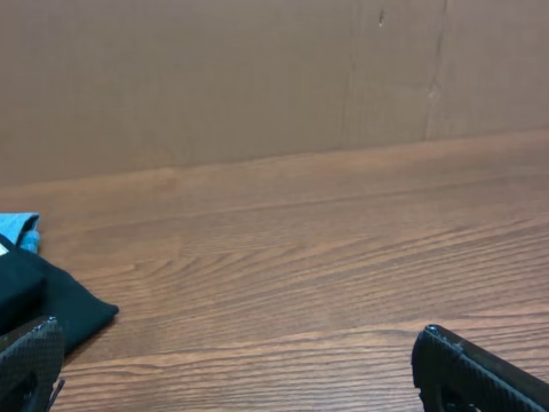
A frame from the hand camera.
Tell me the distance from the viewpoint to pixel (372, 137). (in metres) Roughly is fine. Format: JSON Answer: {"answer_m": 0.65}
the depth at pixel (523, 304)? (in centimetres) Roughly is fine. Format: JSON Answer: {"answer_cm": 33}
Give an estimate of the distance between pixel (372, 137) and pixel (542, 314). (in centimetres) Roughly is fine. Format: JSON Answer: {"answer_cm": 39}
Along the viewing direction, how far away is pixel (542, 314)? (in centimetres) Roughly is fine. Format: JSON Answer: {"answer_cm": 32}
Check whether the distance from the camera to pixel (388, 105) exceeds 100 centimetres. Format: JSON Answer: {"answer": false}
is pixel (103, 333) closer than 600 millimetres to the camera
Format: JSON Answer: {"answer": true}
